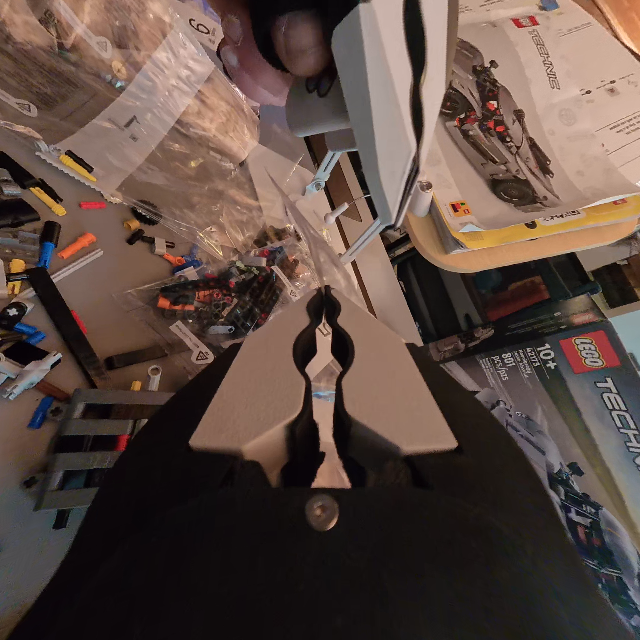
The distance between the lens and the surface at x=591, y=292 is 0.840 metres.
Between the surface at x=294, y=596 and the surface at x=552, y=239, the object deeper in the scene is the surface at x=552, y=239.
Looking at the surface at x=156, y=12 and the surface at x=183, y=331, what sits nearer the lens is the surface at x=183, y=331.
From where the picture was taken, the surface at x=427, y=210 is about 0.256 metres away.
